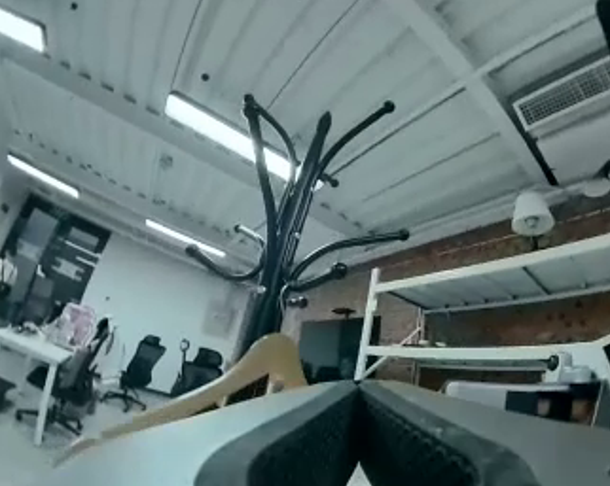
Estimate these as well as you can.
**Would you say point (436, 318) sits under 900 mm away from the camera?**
nope

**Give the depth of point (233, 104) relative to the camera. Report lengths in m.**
Close to 2.098 m.

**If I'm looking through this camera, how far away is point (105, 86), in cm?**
It's 215.5 cm away.

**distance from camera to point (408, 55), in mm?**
It's 1395 mm away.

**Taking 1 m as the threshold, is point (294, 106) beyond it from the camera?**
yep

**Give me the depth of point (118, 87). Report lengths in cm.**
That's 215.2 cm.

